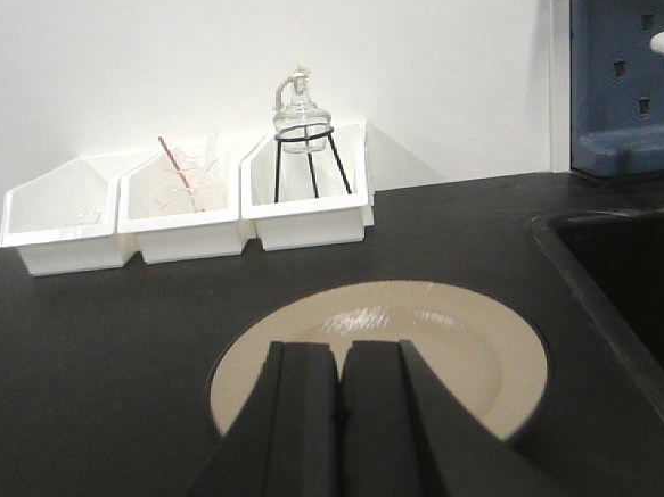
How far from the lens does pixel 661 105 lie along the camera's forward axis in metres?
0.784

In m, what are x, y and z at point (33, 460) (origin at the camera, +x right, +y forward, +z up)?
(-0.214, 0.416, -0.152)

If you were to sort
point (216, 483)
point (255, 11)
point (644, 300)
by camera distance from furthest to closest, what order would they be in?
1. point (255, 11)
2. point (644, 300)
3. point (216, 483)

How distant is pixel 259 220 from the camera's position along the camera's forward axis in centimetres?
68.7

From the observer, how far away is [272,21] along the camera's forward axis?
811 mm

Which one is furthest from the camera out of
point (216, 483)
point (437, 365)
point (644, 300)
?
point (644, 300)

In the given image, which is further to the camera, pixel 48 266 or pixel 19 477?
pixel 48 266

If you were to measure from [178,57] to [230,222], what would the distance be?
31.7 cm

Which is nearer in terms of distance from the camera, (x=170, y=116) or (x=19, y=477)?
(x=19, y=477)

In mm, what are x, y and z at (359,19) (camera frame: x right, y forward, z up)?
(39, 801, 329)

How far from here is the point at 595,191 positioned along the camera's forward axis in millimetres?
743

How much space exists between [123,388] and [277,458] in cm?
44.4

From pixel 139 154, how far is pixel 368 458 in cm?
89.5

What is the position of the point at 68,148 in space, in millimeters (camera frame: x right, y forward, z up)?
(-423, 914, 162)

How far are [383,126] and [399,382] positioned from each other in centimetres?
78.9

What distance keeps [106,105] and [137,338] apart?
1.558 ft

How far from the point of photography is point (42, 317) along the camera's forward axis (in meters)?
0.637

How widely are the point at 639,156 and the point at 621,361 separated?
1.358 feet

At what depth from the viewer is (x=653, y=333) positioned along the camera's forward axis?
0.689 m

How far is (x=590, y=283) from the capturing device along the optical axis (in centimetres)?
52.7

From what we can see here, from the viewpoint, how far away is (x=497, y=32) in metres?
0.793

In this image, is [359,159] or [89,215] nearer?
[359,159]

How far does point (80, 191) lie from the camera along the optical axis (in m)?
0.877
